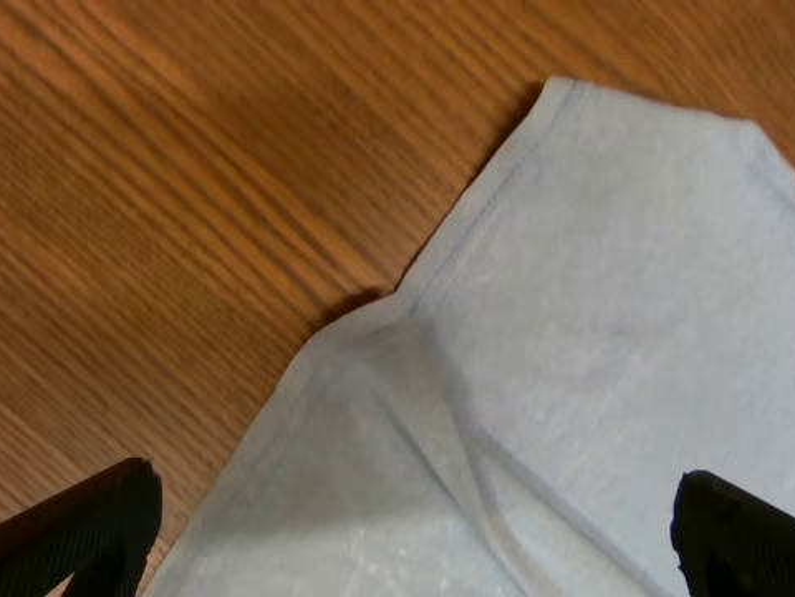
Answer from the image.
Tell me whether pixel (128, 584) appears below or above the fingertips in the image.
Below.
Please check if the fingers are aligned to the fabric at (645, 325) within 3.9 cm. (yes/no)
No.
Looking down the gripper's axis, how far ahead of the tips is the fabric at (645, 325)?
11.0 cm.
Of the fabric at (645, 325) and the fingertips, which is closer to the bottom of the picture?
The fingertips.
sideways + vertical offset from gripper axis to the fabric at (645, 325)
Right: 8.6 cm, then down: 2.7 cm.
